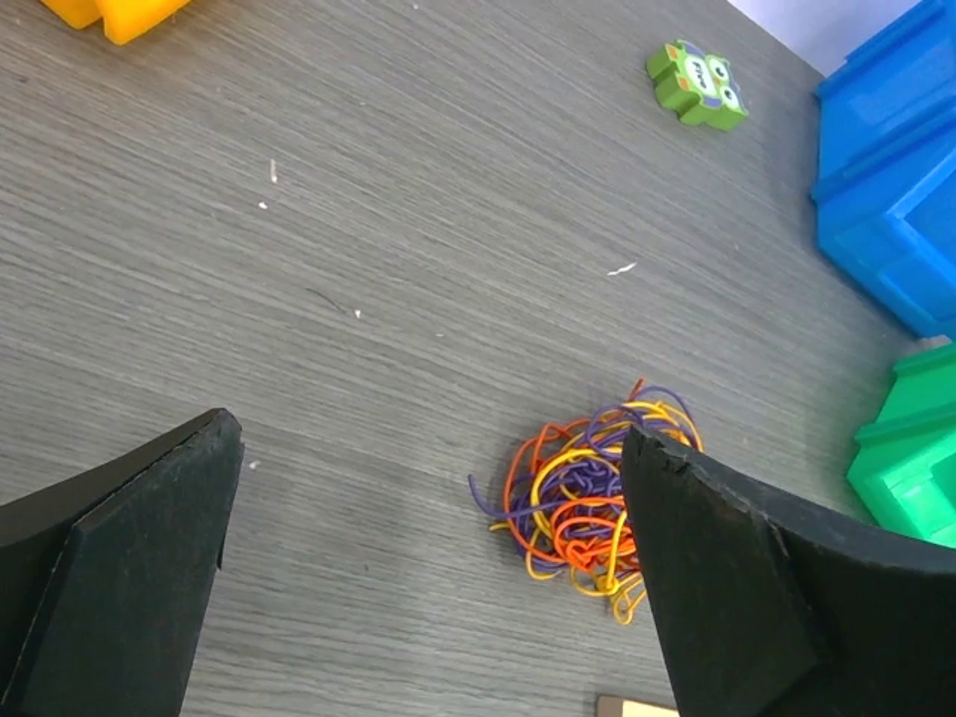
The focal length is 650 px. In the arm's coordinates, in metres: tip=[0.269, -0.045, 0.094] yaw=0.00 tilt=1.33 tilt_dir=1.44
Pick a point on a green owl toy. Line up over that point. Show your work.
Green owl toy: pixel (695, 85)
Going straight down, the gripper lands at: (307, 508)
Offset right in the picture ≈ 0.226 m
Offset up in the picture ≈ 0.289 m
Picture right, in the arm's axes = (cos(yaw), sin(yaw)) = (cos(0.00), sin(0.00)) = (1.000, 0.000)
Picture up, in the arm's axes = (-sin(yaw), cos(yaw)) = (0.000, 1.000)
Move = offset right × picture right + offset up × picture up = 0.226 × (1.000, 0.000) + 0.289 × (0.000, 1.000) = (0.226, 0.289) m
New position = tip + move = (0.269, -0.045) + (0.226, 0.289) = (0.495, 0.244) m
Distance to move = √(0.226² + 0.289²) = 0.367 m
Lined up before the move (within 0.02 m)? 0.367 ≥ 0.02, so no
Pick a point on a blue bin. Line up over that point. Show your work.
Blue bin: pixel (905, 239)
Going straight down, the gripper lands at: (307, 508)
Offset right in the picture ≈ 0.371 m
Offset up in the picture ≈ 0.200 m
Picture right, in the arm's axes = (cos(yaw), sin(yaw)) = (cos(0.00), sin(0.00)) = (1.000, 0.000)
Picture up, in the arm's axes = (-sin(yaw), cos(yaw)) = (0.000, 1.000)
Move = offset right × picture right + offset up × picture up = 0.371 × (1.000, 0.000) + 0.200 × (0.000, 1.000) = (0.371, 0.200) m
New position = tip + move = (0.269, -0.045) + (0.371, 0.200) = (0.640, 0.155) m
Distance to move = √(0.371² + 0.200²) = 0.421 m
Lined up before the move (within 0.02 m)? 0.421 ≥ 0.02, so no
